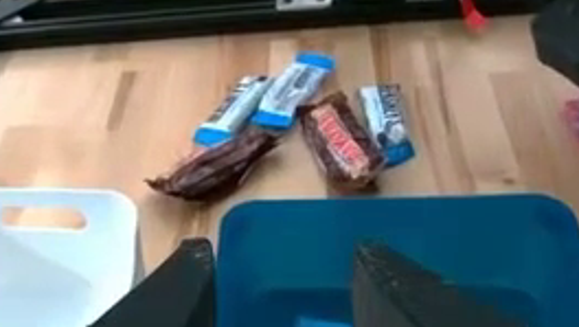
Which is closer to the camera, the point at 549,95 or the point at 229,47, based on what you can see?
the point at 549,95

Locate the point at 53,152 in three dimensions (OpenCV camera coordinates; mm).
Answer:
(-187, -9, 548)

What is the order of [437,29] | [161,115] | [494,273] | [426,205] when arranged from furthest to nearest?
[437,29], [161,115], [494,273], [426,205]

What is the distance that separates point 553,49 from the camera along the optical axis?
455mm

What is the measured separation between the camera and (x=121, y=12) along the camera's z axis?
0.68 metres

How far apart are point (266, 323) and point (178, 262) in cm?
33.0

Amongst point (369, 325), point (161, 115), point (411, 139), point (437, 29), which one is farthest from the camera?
point (437, 29)

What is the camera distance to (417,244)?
1.352 feet

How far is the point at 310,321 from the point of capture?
405 mm

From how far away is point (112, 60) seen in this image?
0.64 meters

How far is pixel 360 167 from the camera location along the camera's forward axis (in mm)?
485

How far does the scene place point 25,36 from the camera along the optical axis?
65.7cm

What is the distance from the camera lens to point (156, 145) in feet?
1.79

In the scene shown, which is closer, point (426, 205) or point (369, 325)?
point (369, 325)

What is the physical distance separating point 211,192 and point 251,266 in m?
0.09

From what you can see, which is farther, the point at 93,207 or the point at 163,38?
the point at 163,38

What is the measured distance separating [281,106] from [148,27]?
0.18 meters

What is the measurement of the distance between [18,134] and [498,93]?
38.4 cm

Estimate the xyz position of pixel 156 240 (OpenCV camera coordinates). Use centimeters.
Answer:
(-9.0, 5.2, 47.4)

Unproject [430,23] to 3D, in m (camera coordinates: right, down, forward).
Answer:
(0.123, -0.125, 0.641)

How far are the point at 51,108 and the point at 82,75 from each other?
49 millimetres

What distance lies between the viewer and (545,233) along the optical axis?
0.40m

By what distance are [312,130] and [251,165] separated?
5.4 centimetres
